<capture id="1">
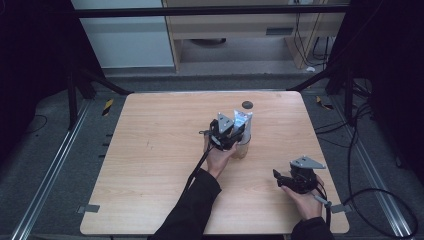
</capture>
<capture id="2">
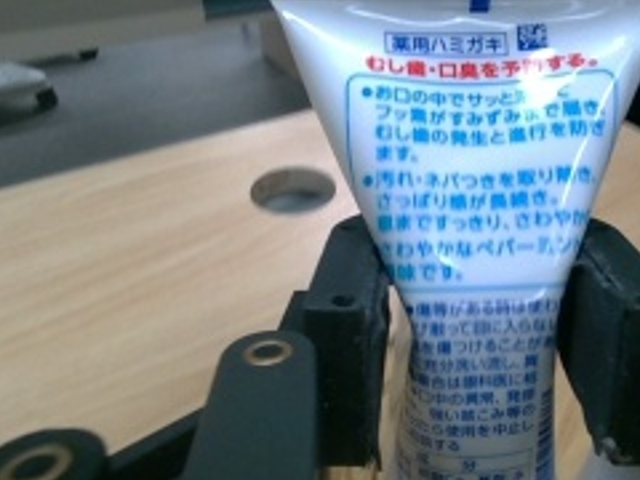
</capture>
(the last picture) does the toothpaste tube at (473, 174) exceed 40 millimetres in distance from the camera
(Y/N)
Y
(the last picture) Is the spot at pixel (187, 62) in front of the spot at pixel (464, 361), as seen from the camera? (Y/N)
N
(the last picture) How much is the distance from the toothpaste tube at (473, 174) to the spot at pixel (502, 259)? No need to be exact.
approx. 14 millimetres
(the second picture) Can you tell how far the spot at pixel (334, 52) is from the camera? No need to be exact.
approx. 90 millimetres
